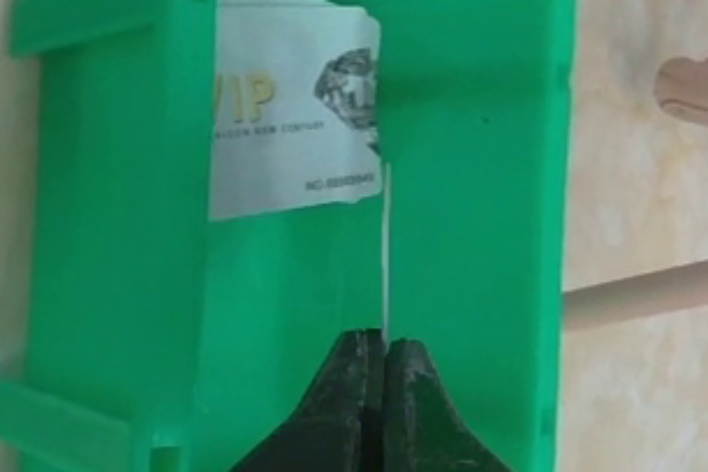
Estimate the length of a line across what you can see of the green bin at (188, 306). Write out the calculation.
Actual span: about 13.0 cm
Edge pixels: (39, 161), (564, 185)
Span in the image = sqrt((564 - 39)^2 + (185 - 161)^2) = 526 px
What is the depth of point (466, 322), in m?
0.27
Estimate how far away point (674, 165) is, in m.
0.44
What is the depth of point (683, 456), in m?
0.46
